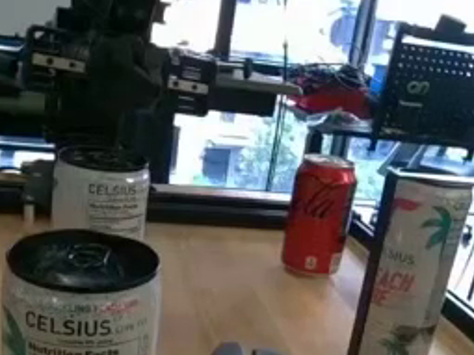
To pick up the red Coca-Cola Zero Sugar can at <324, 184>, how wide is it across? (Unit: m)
Probably around 0.061 meters.

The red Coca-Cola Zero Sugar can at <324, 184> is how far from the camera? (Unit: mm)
Estimated at 610 millimeters.

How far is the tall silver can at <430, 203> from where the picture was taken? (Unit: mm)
The depth is 422 millimeters.

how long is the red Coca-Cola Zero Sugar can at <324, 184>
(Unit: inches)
My estimate is 4.9 inches.

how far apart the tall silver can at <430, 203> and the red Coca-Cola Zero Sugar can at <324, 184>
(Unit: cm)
roughly 19.5 centimeters

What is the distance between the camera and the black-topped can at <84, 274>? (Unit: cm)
I'd say 20.1 centimeters.

